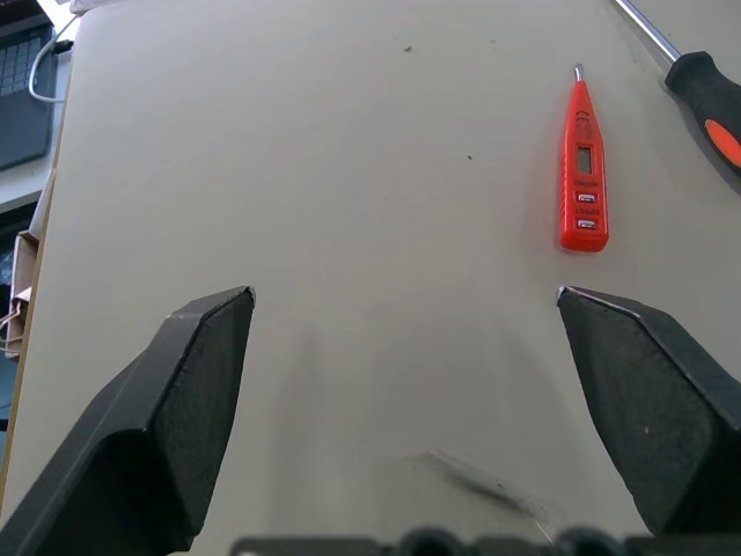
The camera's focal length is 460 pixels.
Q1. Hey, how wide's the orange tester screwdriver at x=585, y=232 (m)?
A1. 0.015 metres

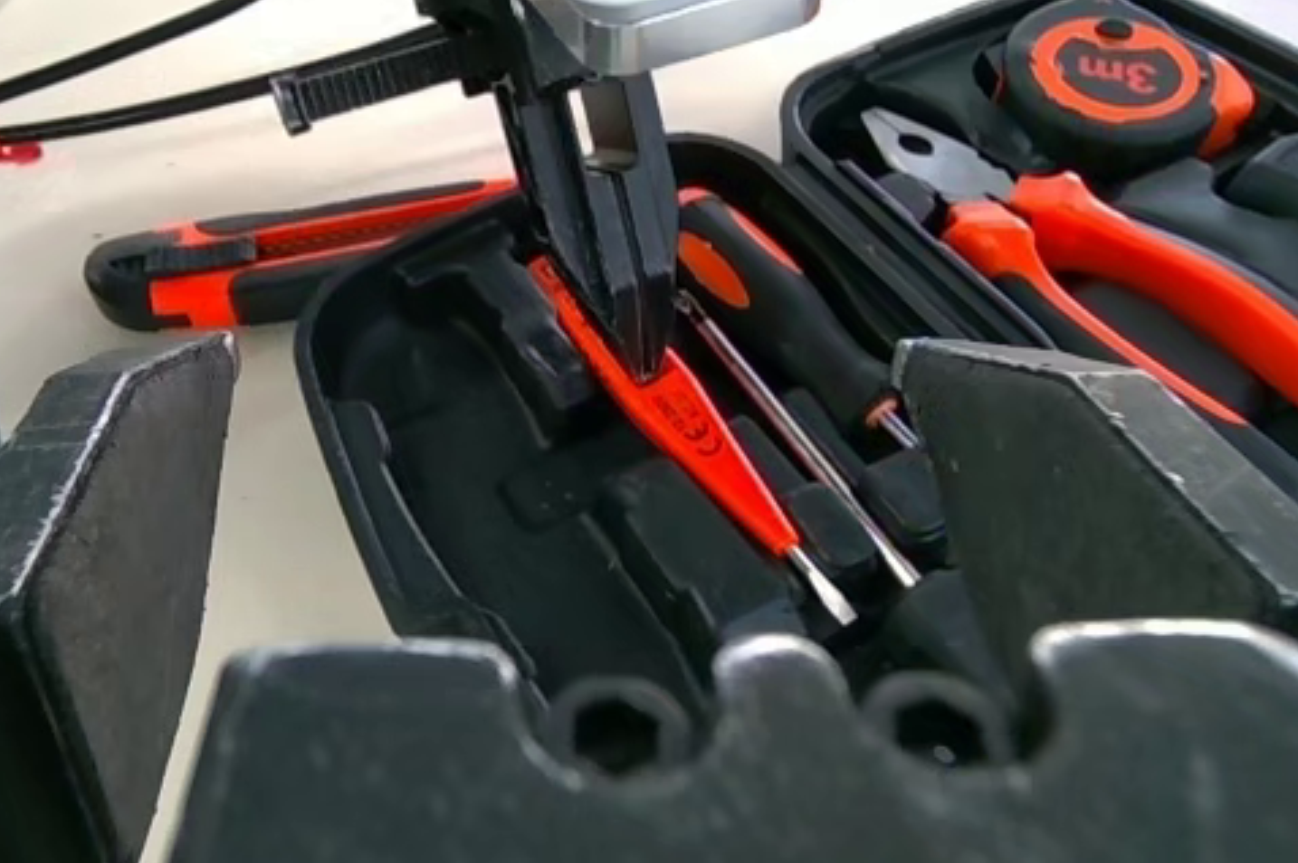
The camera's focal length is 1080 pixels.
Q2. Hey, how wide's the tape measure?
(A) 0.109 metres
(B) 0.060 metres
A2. B

